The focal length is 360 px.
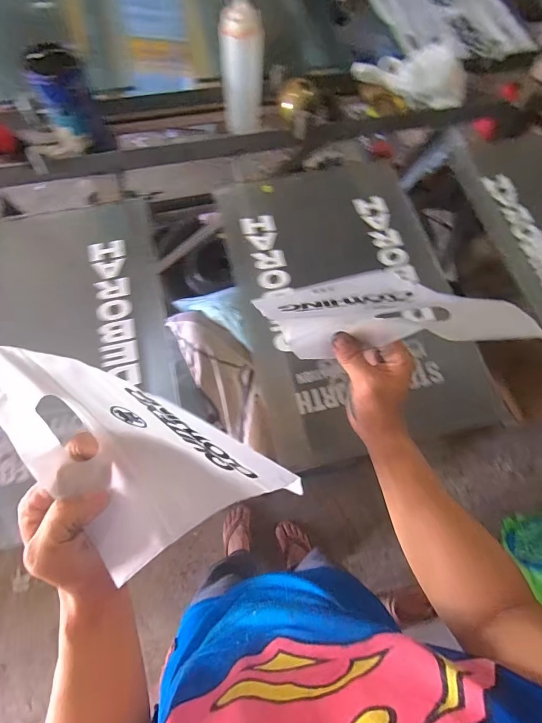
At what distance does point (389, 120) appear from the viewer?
0.858 metres

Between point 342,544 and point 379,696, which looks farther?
point 342,544

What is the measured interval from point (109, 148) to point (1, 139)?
203 mm

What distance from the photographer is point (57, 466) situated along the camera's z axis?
26.3cm

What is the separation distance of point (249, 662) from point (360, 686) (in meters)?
0.123

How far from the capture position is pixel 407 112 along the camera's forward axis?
0.831m

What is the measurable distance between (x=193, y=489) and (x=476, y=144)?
0.955 metres

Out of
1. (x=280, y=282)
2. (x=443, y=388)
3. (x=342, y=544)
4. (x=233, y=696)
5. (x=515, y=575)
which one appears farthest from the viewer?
(x=443, y=388)

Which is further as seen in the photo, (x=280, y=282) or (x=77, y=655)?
(x=280, y=282)

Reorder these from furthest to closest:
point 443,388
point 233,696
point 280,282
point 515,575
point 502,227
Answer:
point 443,388 > point 502,227 > point 280,282 > point 515,575 > point 233,696

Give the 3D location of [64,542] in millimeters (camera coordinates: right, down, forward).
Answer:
(-138, 121, 244)

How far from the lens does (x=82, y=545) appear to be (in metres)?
0.257

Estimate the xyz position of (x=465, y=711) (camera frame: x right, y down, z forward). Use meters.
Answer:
(0.121, 0.218, 0.228)

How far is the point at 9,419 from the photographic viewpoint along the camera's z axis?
29.6 cm

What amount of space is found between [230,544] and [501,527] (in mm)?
1002

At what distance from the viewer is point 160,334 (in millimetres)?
674

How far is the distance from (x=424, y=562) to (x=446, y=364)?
1.327m

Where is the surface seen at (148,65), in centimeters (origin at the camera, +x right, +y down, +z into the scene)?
(-35.5, -86.1, 106.0)

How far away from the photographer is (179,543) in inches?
51.69

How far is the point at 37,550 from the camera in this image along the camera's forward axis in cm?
23.8

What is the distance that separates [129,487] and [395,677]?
0.823 ft

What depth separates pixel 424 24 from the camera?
3.076ft

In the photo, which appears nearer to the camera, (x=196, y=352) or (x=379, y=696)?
(x=379, y=696)
